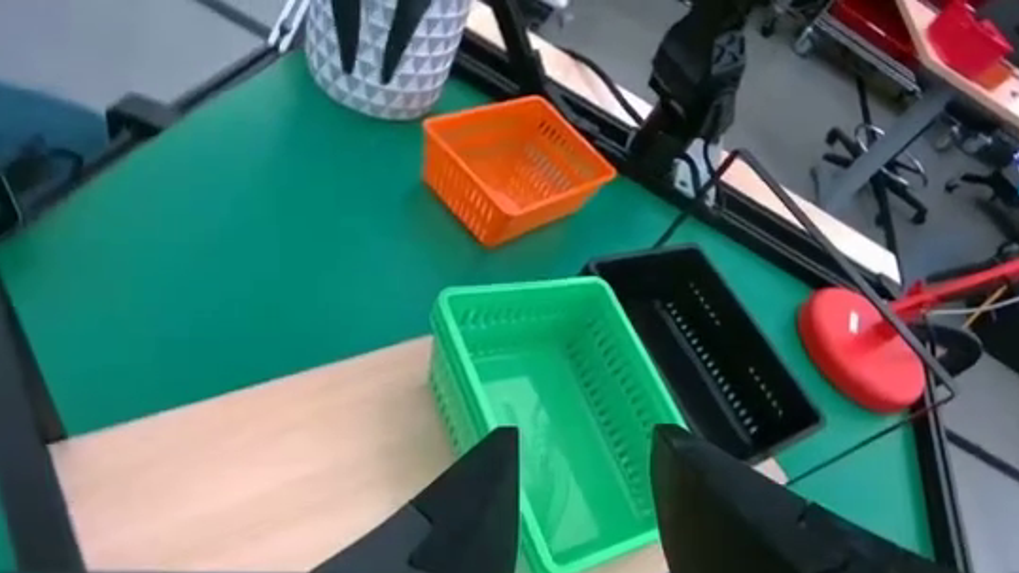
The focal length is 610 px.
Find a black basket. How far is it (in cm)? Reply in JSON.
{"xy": [738, 394], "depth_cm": 42.9}
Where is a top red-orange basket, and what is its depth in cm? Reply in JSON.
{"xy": [515, 171], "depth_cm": 58.3}
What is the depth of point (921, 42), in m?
2.081
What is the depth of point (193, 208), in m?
0.415
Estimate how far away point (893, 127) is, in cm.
249.3
